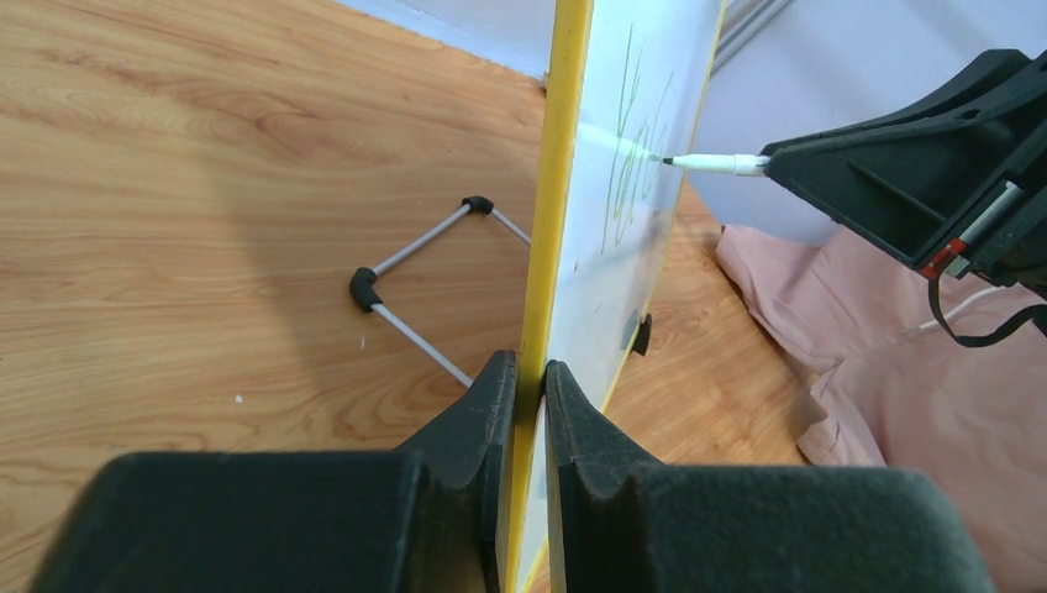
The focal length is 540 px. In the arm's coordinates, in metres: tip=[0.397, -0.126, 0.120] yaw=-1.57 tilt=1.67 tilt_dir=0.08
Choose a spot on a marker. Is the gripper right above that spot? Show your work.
Marker: pixel (736, 163)
Spot straight below the gripper: (530, 368)
Gap right in the picture: about 0.081 m
Gap up in the picture: about 0.135 m
Picture right, in the arm's axes = (cos(yaw), sin(yaw)) = (cos(-1.57), sin(-1.57)) = (0.001, -1.000)
Picture up, in the arm's axes = (-sin(yaw), cos(yaw)) = (1.000, 0.001)
Move = gap right * picture right + gap up * picture up = 0.081 * (0.001, -1.000) + 0.135 * (1.000, 0.001) = (0.135, -0.081) m
Target = tip + move = (0.397, -0.126) + (0.135, -0.081) = (0.532, -0.207) m
Distance to move = sqrt(0.135^2 + (-0.081)^2) = 0.157 m
Lined up (within 0.02 m)? 0.157 >= 0.02, so no
